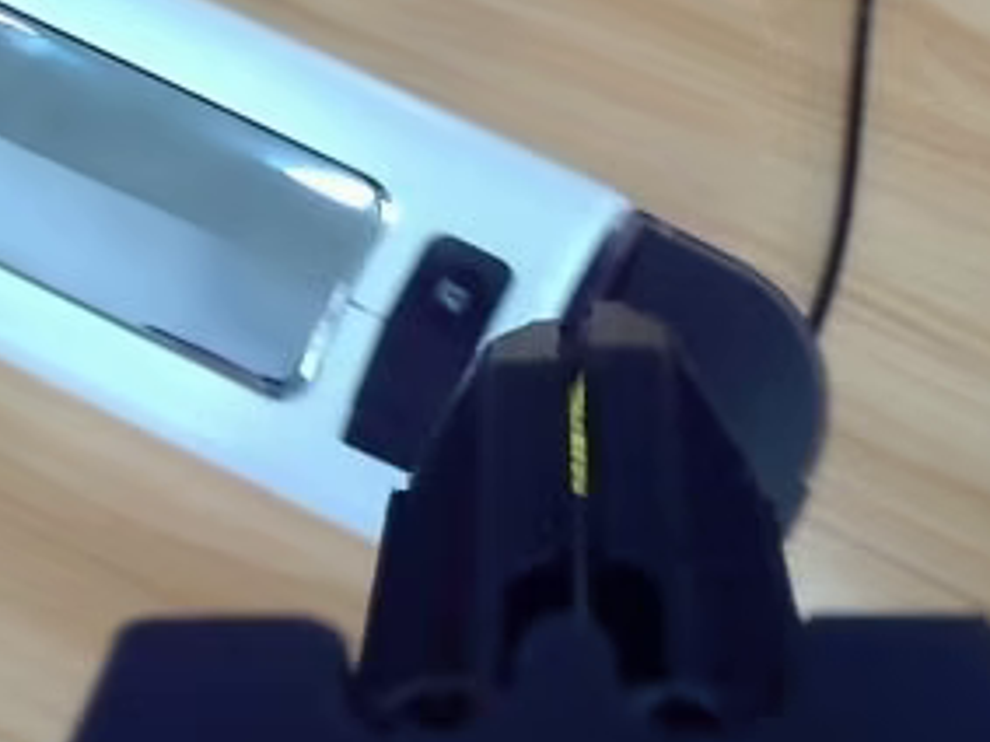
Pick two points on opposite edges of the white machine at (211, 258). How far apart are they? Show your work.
Actual span ≈ 9.1 cm
Opposite edges: (134, 422), (308, 52)
Apparent span = sqrt((308 - 134)^2 + (422 - 52)^2) = 409 px
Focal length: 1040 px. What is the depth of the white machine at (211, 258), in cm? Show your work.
Depth = focal length * actual span / apparent span = 1040 * 9.1 / 409 = 23.1 cm
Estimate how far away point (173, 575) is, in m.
0.433
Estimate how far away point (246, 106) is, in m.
0.221
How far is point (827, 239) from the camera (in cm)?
42.5
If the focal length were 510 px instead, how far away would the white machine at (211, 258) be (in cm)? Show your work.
Depth = focal length * actual span / apparent span = 510 * 9.1 / 409 = 11.3 cm
